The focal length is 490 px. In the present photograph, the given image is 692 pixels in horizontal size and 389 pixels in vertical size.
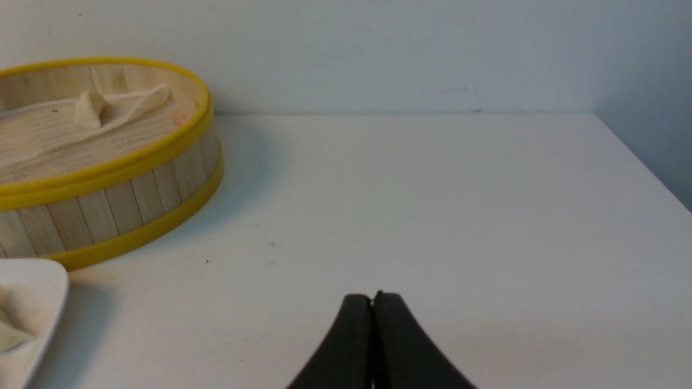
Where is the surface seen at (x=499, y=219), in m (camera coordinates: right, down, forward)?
(0.112, 0.012, 0.383)

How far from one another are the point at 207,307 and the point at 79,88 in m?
0.330

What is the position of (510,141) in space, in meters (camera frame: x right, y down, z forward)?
(0.153, -0.062, 0.488)

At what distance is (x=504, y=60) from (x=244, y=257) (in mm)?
338

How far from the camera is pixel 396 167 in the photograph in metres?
0.453

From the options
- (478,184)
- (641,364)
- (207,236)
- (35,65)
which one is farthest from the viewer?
(35,65)

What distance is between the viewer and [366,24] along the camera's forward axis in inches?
19.44

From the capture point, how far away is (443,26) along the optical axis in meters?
0.492

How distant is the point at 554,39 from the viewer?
0.495 meters

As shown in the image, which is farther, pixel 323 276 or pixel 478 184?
pixel 478 184

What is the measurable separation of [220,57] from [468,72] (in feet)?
0.860

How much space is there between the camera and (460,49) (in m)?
0.505

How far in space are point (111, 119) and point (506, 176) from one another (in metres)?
0.375

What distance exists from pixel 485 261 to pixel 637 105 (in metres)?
0.321

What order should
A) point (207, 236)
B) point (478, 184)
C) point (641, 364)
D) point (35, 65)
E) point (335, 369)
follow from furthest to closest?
point (35, 65), point (478, 184), point (207, 236), point (641, 364), point (335, 369)

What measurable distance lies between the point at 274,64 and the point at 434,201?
24.2 cm

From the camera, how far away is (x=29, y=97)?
494 mm

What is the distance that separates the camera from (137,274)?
342 mm

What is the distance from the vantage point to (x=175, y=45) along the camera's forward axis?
515mm

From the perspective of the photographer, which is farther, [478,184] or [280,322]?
[478,184]

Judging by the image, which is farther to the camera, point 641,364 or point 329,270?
point 329,270

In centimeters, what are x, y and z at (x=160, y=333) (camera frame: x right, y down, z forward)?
(-11.8, 7.8, 29.6)

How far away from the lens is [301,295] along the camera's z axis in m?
0.320
